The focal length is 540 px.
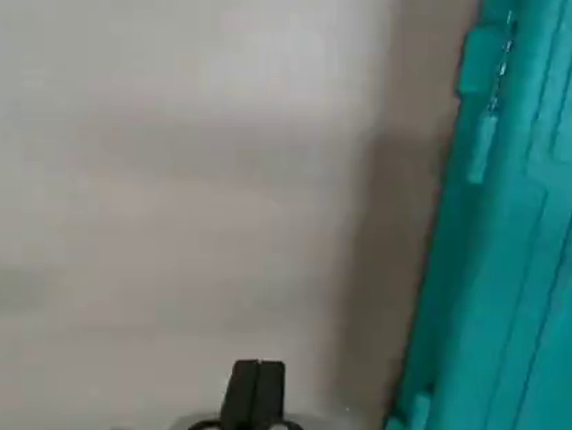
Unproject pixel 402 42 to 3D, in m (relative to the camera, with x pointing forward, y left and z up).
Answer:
(0.292, -0.064, 0.094)

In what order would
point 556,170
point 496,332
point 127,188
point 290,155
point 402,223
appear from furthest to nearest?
point 402,223 → point 290,155 → point 127,188 → point 496,332 → point 556,170

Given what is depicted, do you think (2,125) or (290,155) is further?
(290,155)

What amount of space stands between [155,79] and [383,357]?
0.738 feet

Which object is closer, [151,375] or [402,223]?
[151,375]

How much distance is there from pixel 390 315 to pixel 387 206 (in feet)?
0.244

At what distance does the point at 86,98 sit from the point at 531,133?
0.625 ft

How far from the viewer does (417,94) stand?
306 millimetres

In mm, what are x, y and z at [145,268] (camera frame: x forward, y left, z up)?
(270, 70, -27)

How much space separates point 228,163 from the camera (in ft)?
0.894

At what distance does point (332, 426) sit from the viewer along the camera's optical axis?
0.350m

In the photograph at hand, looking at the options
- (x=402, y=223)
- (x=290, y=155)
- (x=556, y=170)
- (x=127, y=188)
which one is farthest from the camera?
(x=402, y=223)

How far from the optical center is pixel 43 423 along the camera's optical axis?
271 millimetres

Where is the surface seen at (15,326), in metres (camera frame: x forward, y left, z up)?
(0.253, 0.128, -0.053)

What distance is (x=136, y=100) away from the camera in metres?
0.246

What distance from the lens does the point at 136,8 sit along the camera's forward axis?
23.6 cm

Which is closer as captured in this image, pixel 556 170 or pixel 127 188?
pixel 556 170

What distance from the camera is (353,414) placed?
1.162 ft

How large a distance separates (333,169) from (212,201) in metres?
0.070

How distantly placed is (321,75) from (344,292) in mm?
129

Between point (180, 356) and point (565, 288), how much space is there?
0.193 metres

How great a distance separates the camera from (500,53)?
0.278 meters

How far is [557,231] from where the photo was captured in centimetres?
21.9
